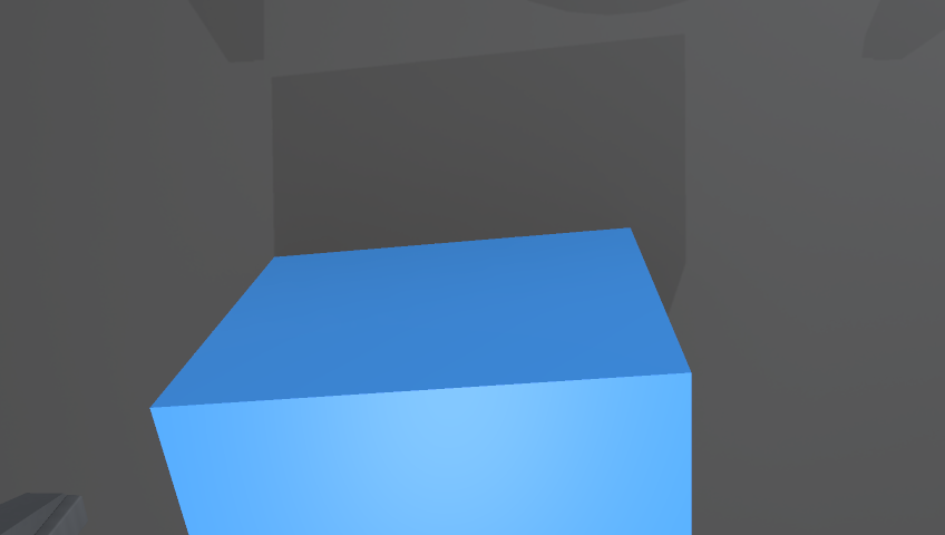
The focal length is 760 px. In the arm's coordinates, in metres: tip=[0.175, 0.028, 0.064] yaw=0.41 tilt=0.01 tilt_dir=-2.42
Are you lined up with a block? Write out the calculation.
Block: pixel (439, 396)
Where the gripper would land: (509, 442)
Gap right in the image: about -0.010 m
Gap up in the image: about 0.008 m
Image right, in the arm's axes = (cos(yaw), sin(yaw)) = (cos(0.41), sin(0.41)) = (0.917, 0.399)
Image up, in the arm's axes = (-sin(yaw), cos(yaw)) = (-0.399, 0.917)
Move = gap right * image right + gap up * image up = -0.010 * (0.917, 0.399) + 0.008 * (-0.399, 0.917) = (-0.012, 0.003) m
Goal = tip + move = (0.175, 0.028) + (-0.012, 0.003) = (0.163, 0.031) m
Length of the move = sqrt((-0.012)^2 + 0.003^2) = 0.012 m
Lined up (within 0.02 m)? 0.012 < 0.02, so yes
